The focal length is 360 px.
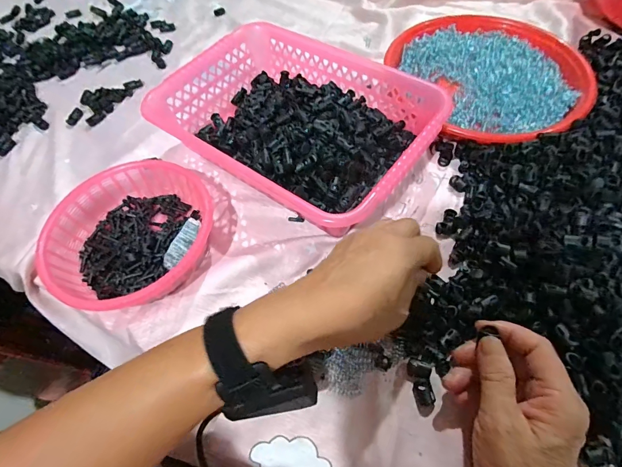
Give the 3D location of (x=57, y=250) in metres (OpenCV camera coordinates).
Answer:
(-0.264, 0.018, 0.373)

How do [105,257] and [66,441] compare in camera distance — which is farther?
[105,257]

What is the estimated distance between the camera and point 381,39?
568mm

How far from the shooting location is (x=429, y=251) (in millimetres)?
268

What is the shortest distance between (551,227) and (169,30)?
661mm

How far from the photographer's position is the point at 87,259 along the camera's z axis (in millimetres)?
391

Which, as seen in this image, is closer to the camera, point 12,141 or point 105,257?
point 105,257

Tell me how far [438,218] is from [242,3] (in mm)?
569

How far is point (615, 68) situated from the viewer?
45.0 centimetres

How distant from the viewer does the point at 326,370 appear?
1.038 ft

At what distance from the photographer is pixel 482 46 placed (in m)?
0.512

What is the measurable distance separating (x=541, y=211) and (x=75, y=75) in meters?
0.695

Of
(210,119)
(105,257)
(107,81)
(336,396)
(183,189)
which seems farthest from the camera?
(107,81)

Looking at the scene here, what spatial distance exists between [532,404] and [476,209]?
19.6cm

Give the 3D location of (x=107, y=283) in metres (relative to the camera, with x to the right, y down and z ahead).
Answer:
(-0.213, 0.053, 0.374)

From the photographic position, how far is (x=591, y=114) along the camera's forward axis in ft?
1.359

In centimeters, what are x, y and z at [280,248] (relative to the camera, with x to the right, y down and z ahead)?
(-3.1, 1.6, 37.0)

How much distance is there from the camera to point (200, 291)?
13.96 inches

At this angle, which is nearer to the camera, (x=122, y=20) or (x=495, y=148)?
(x=495, y=148)

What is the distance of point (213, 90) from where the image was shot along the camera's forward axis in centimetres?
48.1

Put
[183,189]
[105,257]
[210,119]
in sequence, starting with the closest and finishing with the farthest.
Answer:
1. [105,257]
2. [183,189]
3. [210,119]

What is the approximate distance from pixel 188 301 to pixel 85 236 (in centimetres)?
15.7

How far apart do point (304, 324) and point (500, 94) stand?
399 mm
